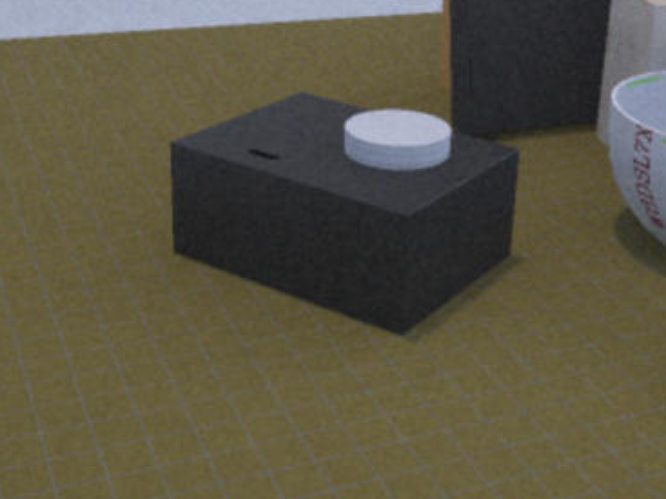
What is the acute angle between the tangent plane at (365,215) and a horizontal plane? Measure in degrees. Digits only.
90
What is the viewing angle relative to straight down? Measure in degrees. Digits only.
64
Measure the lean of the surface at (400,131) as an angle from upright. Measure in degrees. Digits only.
90
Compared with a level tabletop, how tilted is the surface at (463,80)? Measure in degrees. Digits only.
90
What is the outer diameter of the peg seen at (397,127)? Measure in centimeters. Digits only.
4
